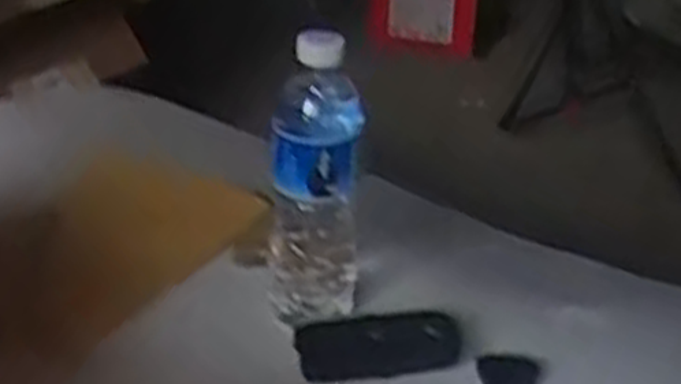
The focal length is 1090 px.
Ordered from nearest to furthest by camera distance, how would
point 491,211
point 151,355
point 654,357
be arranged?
point 151,355 → point 654,357 → point 491,211

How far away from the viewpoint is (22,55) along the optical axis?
1516 mm

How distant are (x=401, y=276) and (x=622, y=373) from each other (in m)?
0.204

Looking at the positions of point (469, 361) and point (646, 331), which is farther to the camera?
point (646, 331)

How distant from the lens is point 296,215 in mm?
767

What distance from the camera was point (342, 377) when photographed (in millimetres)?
761

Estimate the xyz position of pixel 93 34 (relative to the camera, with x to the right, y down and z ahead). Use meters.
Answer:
(-0.355, -0.226, 1.560)

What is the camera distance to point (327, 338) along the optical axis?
0.770 m

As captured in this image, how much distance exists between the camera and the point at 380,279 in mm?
962

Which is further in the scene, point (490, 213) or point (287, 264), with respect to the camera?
point (490, 213)

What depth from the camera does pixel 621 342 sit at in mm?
937

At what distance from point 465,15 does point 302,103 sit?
1.654 m

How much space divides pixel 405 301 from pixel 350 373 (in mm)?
210

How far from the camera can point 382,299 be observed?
972mm

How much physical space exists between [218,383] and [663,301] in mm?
423

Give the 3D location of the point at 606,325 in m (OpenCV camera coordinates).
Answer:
(0.227, 0.115, 0.942)

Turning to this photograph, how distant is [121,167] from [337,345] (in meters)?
0.386

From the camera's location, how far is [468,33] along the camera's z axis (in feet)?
7.657

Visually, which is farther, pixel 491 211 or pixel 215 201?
pixel 491 211

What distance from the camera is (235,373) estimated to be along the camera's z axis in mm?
717

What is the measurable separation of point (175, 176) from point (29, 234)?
144 millimetres

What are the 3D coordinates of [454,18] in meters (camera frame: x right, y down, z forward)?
(0.247, -0.376, 2.363)

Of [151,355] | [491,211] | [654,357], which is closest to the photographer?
[151,355]
